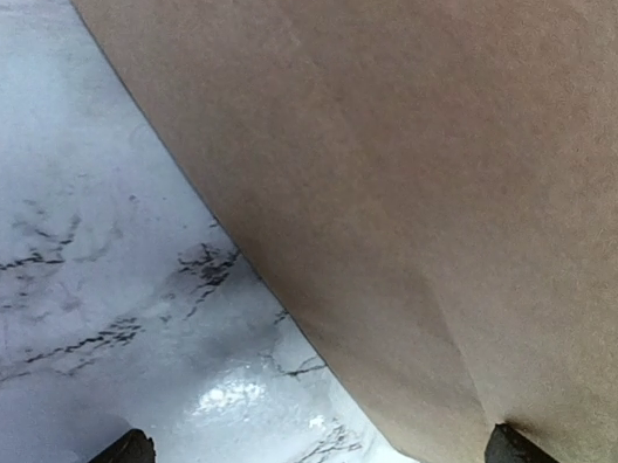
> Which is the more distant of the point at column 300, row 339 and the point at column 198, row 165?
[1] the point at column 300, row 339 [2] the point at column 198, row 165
1
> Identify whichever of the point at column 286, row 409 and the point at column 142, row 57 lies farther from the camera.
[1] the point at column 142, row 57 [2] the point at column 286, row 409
2
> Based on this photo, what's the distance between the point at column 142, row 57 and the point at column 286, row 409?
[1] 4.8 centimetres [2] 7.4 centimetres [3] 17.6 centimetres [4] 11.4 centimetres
4
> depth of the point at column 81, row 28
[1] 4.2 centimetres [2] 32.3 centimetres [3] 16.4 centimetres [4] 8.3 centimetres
4
